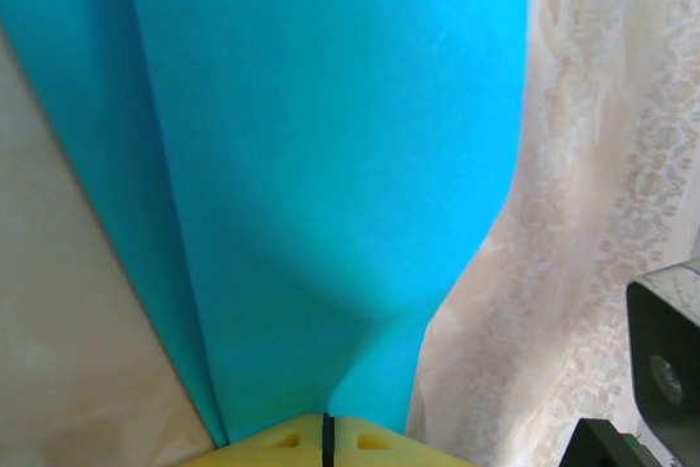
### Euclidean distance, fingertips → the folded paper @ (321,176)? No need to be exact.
Approximately 5 cm

